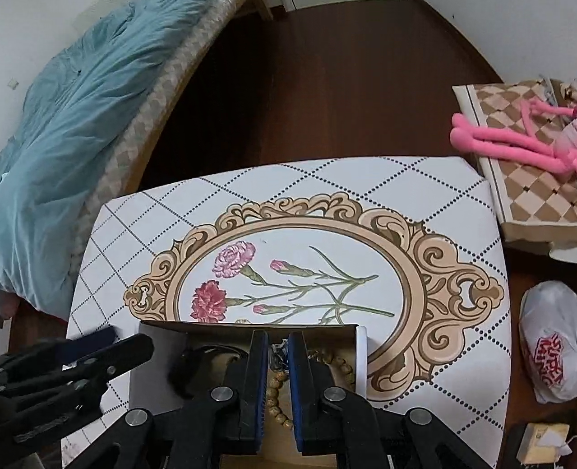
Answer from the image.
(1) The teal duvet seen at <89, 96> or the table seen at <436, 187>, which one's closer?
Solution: Depth-wise, of the table seen at <436, 187> and the teal duvet seen at <89, 96>, the nearer is the table.
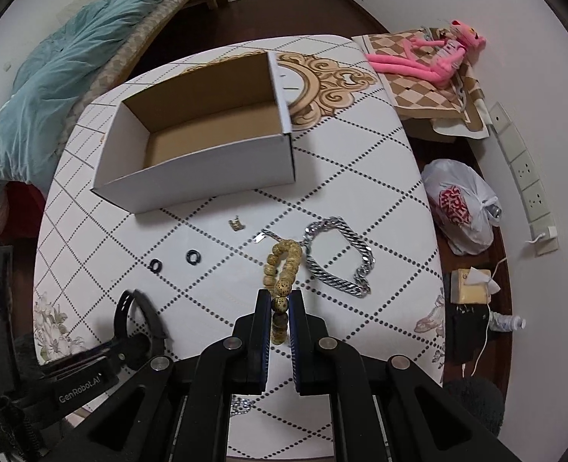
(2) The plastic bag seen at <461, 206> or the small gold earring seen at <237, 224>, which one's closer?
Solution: Depth-wise, of the small gold earring seen at <237, 224> and the plastic bag seen at <461, 206>, the nearer is the small gold earring.
